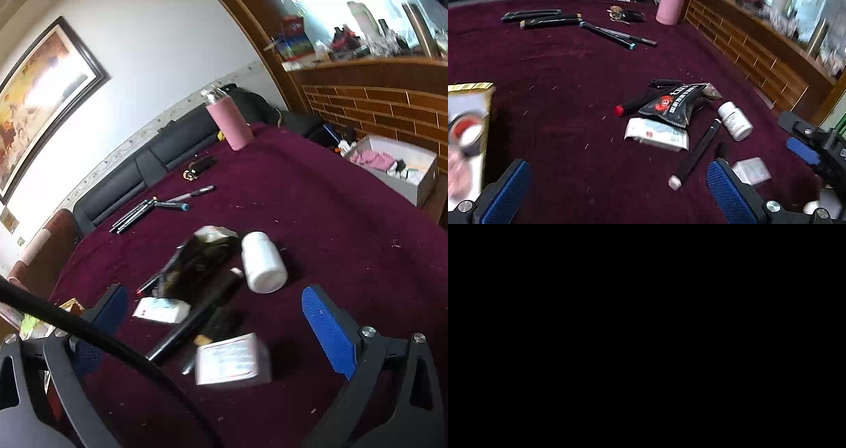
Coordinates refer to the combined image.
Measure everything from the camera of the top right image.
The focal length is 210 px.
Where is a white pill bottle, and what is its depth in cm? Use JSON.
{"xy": [735, 120], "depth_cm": 29.7}
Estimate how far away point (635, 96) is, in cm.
32.8
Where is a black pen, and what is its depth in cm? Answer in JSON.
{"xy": [695, 154], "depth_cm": 25.5}
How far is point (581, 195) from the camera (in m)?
0.198
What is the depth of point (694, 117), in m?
0.316
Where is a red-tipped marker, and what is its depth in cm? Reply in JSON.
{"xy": [633, 105], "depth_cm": 30.1}
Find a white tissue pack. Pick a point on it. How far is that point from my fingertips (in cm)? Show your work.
Where the fingertips would meet: pixel (615, 156), depth ≈ 13.1 cm
White tissue pack: pixel (656, 135), depth ≈ 26.1 cm
Ahead = object depth - fingertip depth = 26.1 - 13.1 = 13.0 cm
Right of the fingertips ≈ 5.1 cm
Down from the fingertips ≈ 0.9 cm
Distance = √(ahead² + right² + down²) = √(13.0² + 5.1² + 0.9²) = 14.0 cm
